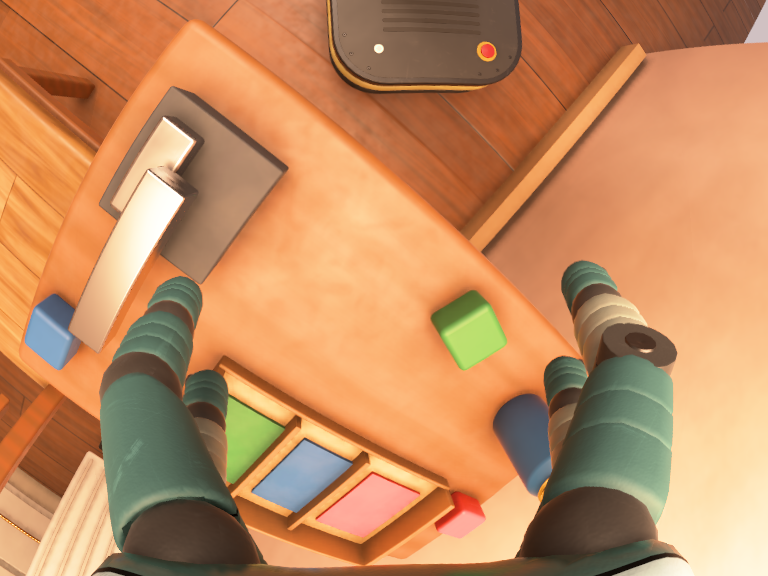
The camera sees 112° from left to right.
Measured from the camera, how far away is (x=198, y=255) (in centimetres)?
25.1

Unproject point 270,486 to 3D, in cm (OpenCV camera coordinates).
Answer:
(-12.5, 21.8, 38.3)

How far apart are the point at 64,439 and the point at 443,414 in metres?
1.71

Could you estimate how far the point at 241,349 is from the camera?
13.18 inches

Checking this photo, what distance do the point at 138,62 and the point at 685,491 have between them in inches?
57.49

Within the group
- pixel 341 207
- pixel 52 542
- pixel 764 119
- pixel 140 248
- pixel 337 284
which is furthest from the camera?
pixel 52 542

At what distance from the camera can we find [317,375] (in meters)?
0.36

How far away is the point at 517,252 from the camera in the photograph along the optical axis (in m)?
0.98

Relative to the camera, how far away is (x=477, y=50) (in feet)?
2.45

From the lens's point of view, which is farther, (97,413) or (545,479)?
(97,413)

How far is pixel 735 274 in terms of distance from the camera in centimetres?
43.9

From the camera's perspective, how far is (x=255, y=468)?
0.35 metres

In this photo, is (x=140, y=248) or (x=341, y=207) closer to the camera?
(x=140, y=248)

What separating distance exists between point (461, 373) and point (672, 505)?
0.34 metres

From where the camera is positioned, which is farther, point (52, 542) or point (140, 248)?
point (52, 542)

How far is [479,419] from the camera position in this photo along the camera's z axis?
409 millimetres

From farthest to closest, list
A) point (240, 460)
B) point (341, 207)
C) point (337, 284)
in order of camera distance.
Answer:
1. point (240, 460)
2. point (337, 284)
3. point (341, 207)

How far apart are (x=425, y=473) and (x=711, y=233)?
61.1 cm

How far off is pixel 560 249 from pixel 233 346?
0.76 metres

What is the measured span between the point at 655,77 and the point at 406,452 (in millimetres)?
1232

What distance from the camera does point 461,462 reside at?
0.43 m

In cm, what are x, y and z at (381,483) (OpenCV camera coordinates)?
(-0.3, 21.9, 40.4)

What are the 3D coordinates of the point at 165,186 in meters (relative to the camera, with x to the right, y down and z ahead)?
(-0.121, -0.056, 0.190)
